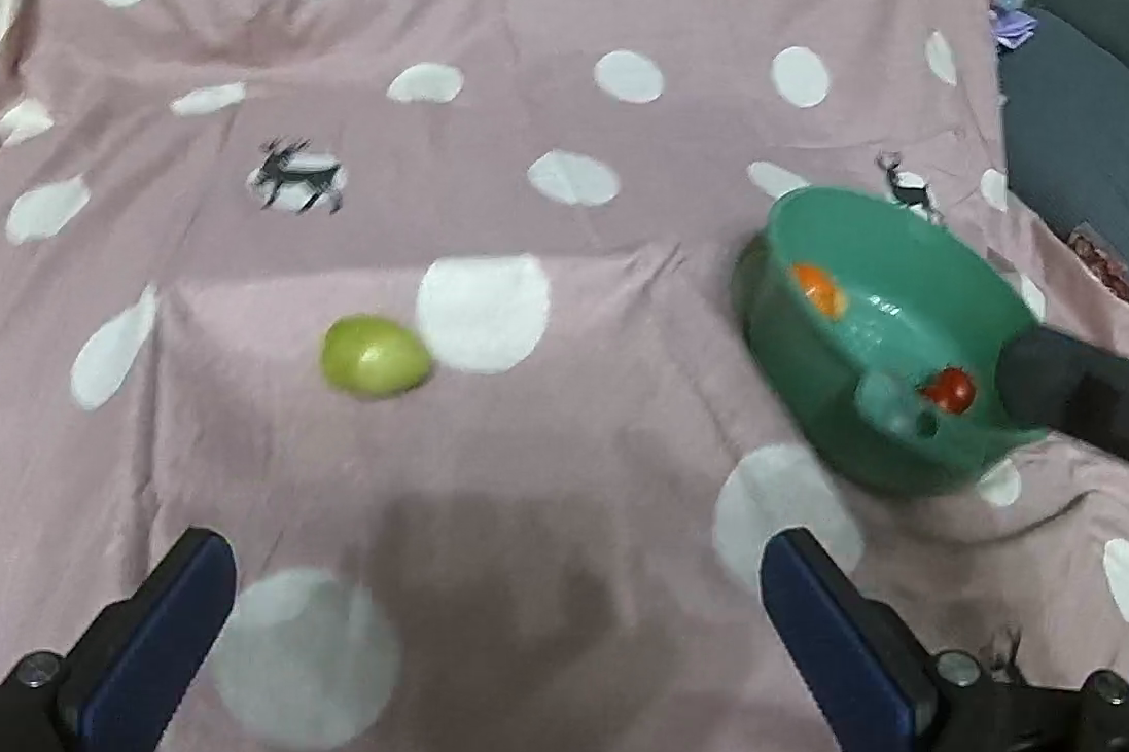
Exceeds 2 inches in width: the green fruit at pixel (368,357)?
No
The length of the green fruit at pixel (368,357) is what?
Approximately 2.0 inches
